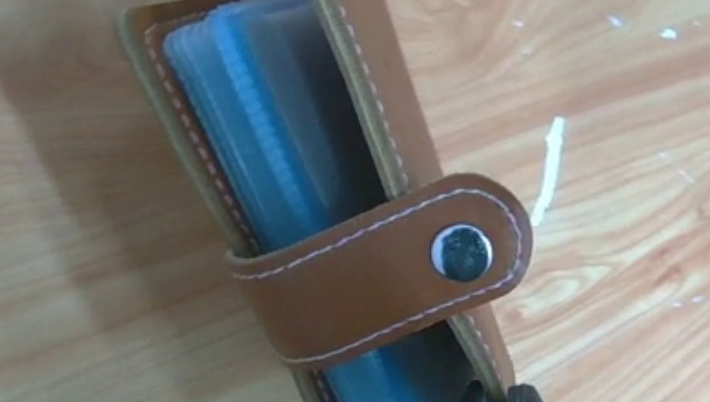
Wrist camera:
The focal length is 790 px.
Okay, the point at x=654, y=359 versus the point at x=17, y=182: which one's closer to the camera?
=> point at x=17, y=182
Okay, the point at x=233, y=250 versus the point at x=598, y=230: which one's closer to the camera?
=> point at x=233, y=250
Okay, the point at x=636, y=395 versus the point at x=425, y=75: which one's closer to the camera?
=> point at x=425, y=75
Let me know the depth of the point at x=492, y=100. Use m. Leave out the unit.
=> 0.222
